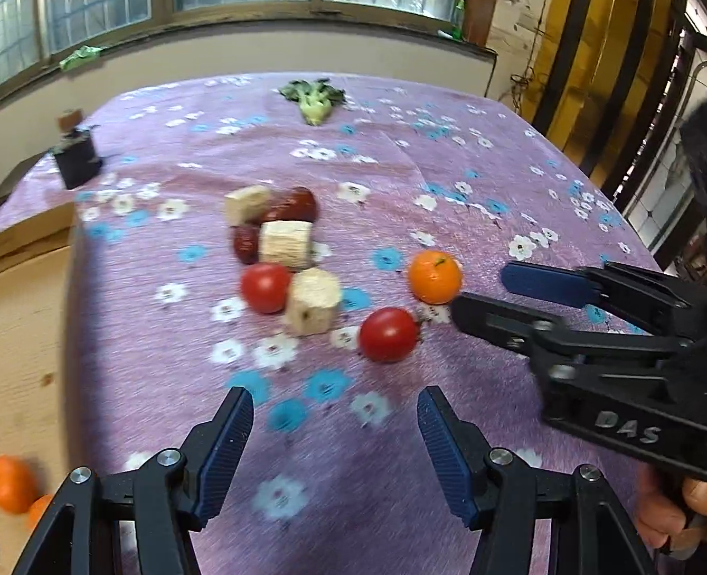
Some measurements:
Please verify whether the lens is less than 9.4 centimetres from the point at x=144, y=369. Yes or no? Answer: No
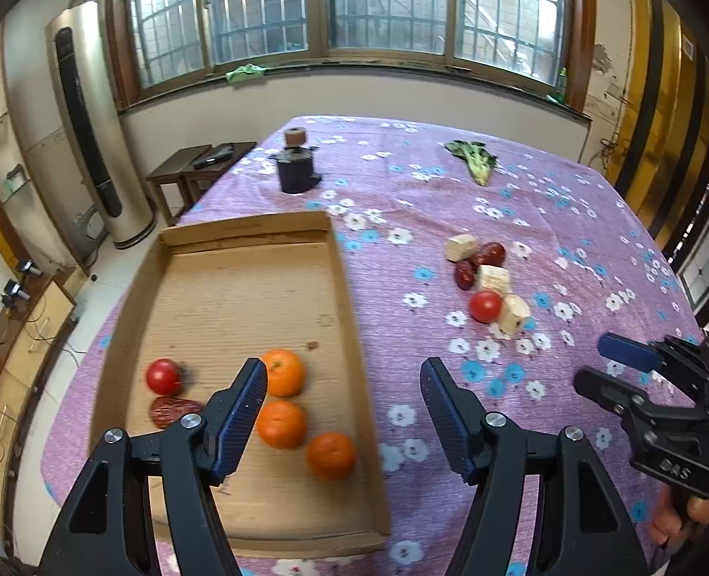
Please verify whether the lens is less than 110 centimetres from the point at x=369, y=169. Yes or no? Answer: Yes
